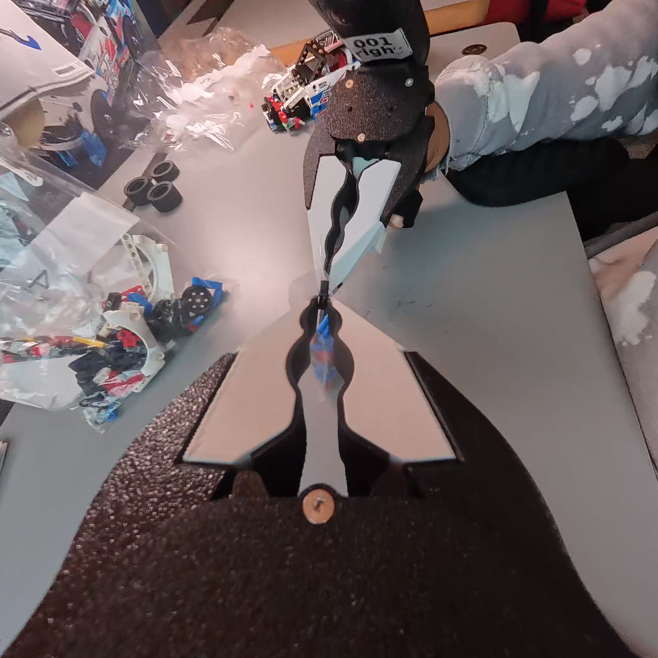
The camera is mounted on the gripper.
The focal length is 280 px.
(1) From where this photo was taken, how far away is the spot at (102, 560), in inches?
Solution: 1.9in
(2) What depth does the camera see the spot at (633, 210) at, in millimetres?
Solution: 326mm
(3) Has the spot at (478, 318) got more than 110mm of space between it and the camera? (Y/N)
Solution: Y
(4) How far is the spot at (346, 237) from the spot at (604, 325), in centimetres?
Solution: 21.6cm
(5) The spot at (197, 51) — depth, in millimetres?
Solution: 528mm
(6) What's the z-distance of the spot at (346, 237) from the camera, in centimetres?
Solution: 19.9cm
